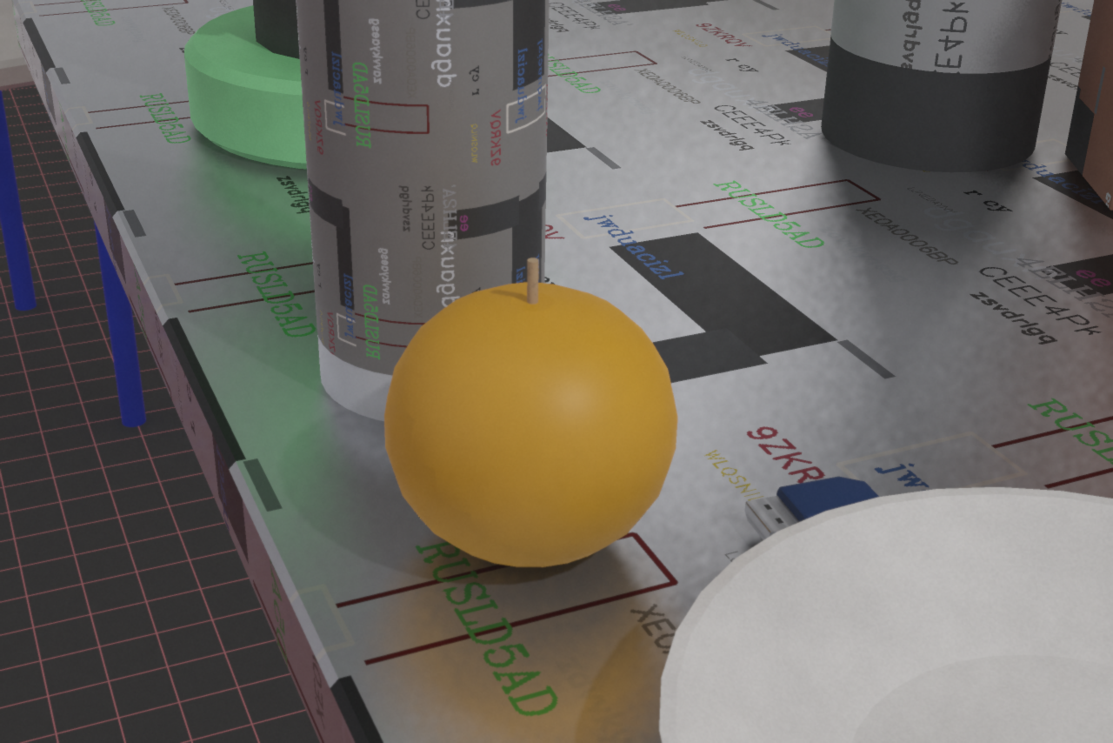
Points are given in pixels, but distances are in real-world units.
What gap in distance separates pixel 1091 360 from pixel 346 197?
0.752 feet

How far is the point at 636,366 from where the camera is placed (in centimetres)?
33.0

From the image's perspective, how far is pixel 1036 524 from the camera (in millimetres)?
338

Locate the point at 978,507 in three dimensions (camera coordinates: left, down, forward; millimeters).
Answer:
(-96, 31, 340)

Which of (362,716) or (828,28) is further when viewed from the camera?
(828,28)

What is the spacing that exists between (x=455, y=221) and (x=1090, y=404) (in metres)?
0.190

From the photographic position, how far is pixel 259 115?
1.871ft

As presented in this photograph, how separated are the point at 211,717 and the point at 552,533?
109.5 cm

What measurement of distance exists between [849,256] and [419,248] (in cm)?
18.9

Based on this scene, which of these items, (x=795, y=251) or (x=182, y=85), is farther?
(x=182, y=85)

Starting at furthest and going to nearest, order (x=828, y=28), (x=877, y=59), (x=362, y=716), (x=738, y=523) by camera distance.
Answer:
(x=828, y=28), (x=877, y=59), (x=738, y=523), (x=362, y=716)

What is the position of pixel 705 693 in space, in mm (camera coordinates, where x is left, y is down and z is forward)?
(-28, 61, 285)

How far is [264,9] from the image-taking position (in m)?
0.591

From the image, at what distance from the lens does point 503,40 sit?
0.367m

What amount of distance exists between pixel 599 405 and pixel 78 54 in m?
0.478

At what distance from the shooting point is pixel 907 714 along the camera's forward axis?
30.4 cm

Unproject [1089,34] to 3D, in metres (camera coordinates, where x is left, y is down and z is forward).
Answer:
(-0.208, -0.131, 0.582)

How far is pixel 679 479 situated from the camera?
1.273ft

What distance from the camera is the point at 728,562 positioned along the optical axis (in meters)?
0.356

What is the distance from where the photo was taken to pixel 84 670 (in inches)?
54.84

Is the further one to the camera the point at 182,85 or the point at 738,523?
the point at 182,85

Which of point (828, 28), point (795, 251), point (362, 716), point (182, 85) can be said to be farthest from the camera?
point (828, 28)

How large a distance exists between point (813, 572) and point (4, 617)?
51.12 inches
